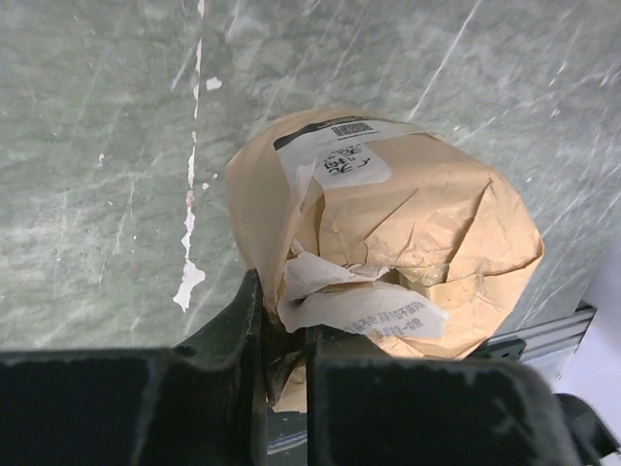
Measured point to point, the surface at (408, 230) and the surface at (284, 173) are 4 cm apart.
Of the two, the surface at (151, 291) and the surface at (528, 69), the farther is the surface at (528, 69).
The surface at (588, 200) sits 47 cm from the camera.
The surface at (408, 230) sits 11 cm from the camera.
The vector from the surface at (528, 69) to the surface at (588, 200) has a length of 24 cm.
In camera coordinates, the surface at (284, 173) has a depth of 11 cm.
